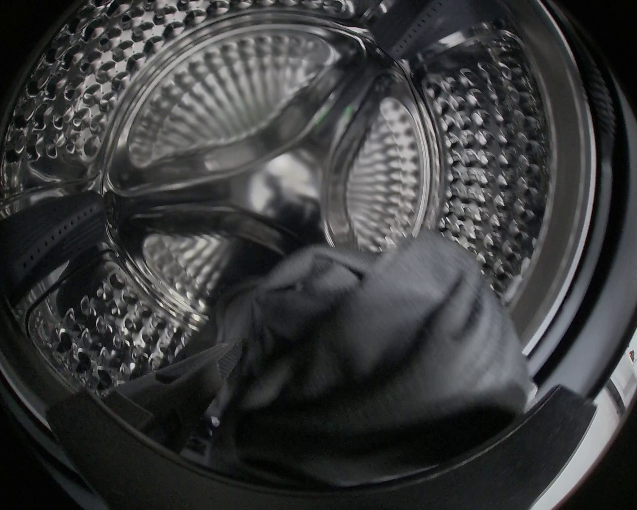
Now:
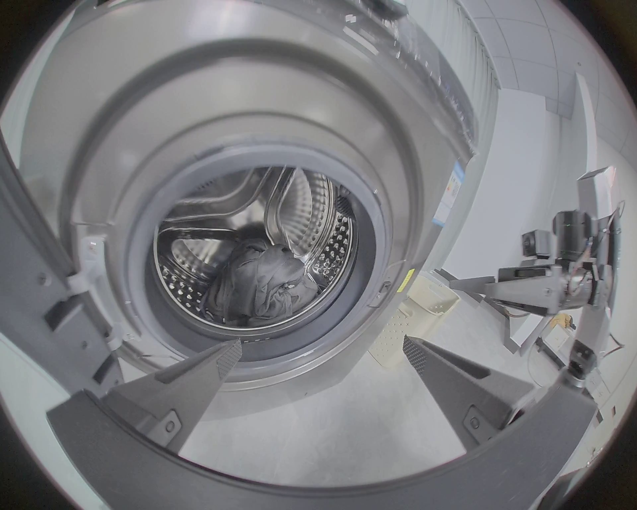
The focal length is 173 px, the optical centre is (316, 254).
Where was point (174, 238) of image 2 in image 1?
[146, 233]
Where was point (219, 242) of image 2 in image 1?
[229, 243]
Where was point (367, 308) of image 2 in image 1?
out of view
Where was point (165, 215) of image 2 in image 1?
moved
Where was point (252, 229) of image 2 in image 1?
[299, 213]
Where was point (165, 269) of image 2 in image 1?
[126, 286]
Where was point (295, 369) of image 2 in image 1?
out of view
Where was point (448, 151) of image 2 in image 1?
out of view
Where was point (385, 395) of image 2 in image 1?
out of view
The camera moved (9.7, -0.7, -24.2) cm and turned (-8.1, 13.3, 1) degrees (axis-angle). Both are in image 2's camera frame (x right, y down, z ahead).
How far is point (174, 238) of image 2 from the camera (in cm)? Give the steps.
Match in image 1: (146, 233)
Lens distortion: too large to triangulate
Depth by eye ≈ 34.3 cm
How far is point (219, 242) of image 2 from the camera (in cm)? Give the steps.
Match in image 1: (229, 243)
Lens distortion: too large to triangulate
Depth by eye ≈ 40.4 cm
